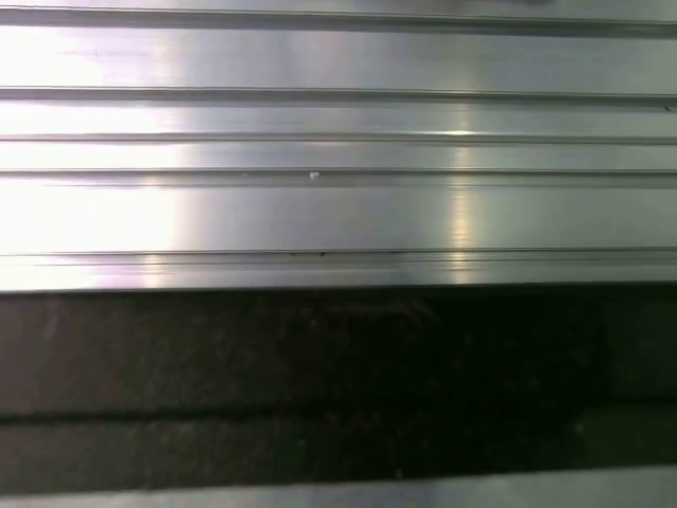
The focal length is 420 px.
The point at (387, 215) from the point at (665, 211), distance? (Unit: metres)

A straight line from the point at (387, 215) to the point at (665, 211) would be 0.147m long.

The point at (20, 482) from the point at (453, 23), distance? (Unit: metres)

A straight line from the point at (20, 482) to the point at (453, 23) would be 0.303m long.

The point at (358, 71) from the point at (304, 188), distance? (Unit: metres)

A straight line from the point at (358, 71) to the point at (304, 188) would be 0.066m long.

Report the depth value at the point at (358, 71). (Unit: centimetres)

Along the camera's viewing axis, the point at (358, 71) is 21.1cm out.

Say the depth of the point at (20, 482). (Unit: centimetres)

From where the picture was taken, the point at (20, 482) is about 18.8cm away.

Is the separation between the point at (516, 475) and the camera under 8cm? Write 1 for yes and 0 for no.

0

